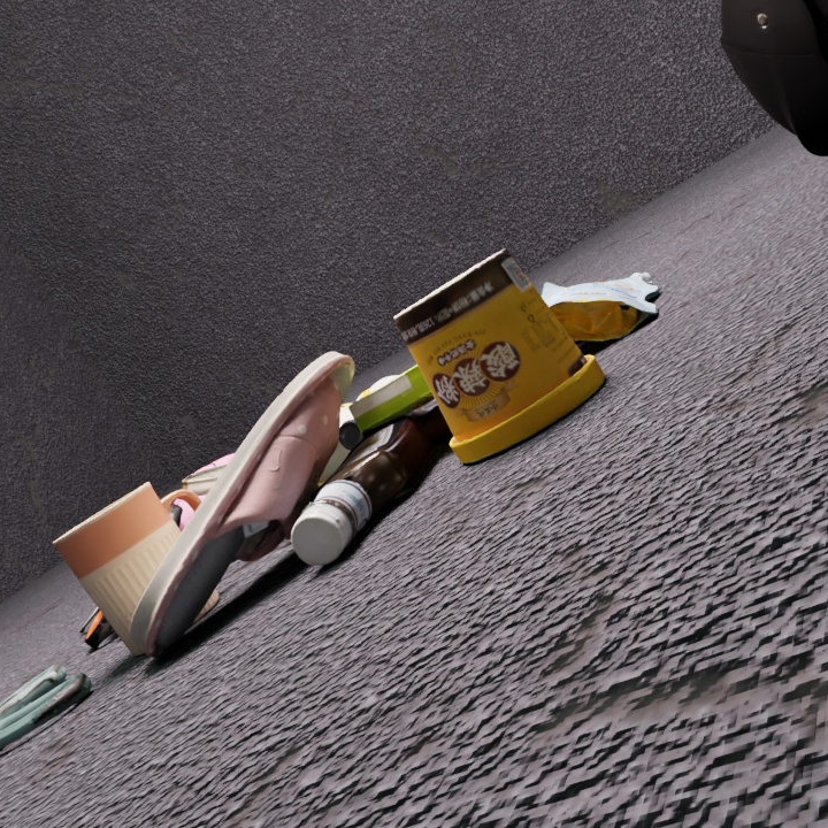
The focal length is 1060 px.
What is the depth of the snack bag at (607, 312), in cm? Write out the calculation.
Endpoints: (545, 303), (660, 289)
True span ≈ 10.4 cm
Apparent span = √((660 - 545)² + (303 - 289)²) = 116 px
Depth = focal length · true span / apparent span = 1060 · 10.4 / 116 = 95.0 cm
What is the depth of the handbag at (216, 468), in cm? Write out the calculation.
Endpoints: (184, 488), (353, 415)
True span ≈ 17.3 cm
Apparent span = √((353 - 184)² + (488 - 415)²) = 184 px
Depth = focal length · true span / apparent span = 1060 · 17.3 / 184 = 99.7 cm
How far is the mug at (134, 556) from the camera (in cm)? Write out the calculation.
Endpoints: (193, 492), (123, 642)
True span ≈ 12.7 cm
Apparent span = √((193 - 123)² + (642 - 492)²) = 166 px
Depth = focal length · true span / apparent span = 1060 · 12.7 / 166 = 81.1 cm
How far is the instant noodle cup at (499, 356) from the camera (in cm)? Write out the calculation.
Endpoints: (448, 281), (541, 430)
True span ≈ 12.3 cm
Apparent span = √((541 - 448)² + (430 - 281)²) = 176 px
Depth = focal length · true span / apparent span = 1060 · 12.3 / 176 = 74.1 cm
